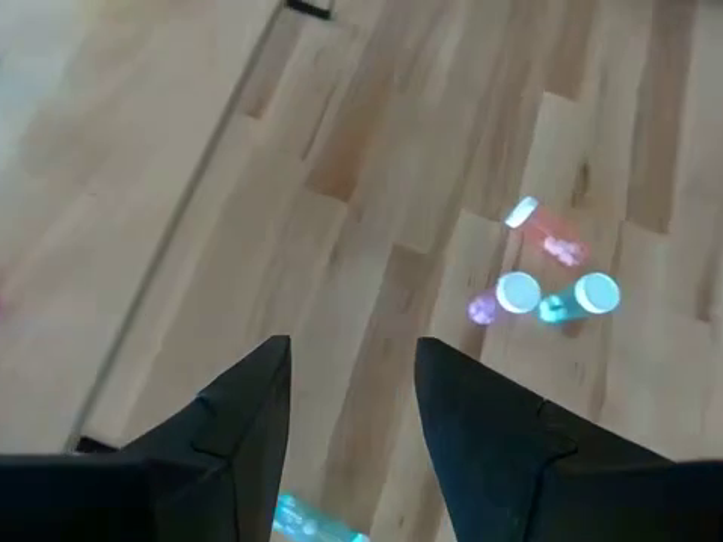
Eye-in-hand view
[request] If you covered the half of the photo that doesn't show the white cap at pixel (516,289), which half would stay visible, right or left?
Options: right | left
[reply] right
[request] If this photo were cut into a left photo and a right photo, which one, right or left, would the pink bottle at pixel (547,231) mostly be missing from?
Options: right | left
[reply] left
[request] To bring the white cap at pixel (516,289) to the middle of the view, should the viewport pan right or left?
Options: right | left
[reply] right
[request] Suppose the pink bottle at pixel (547,231) and a cup placed at the exact middle of the image trade positions. Which way does the pink bottle at pixel (547,231) travel, right or left?
Options: right | left
[reply] left
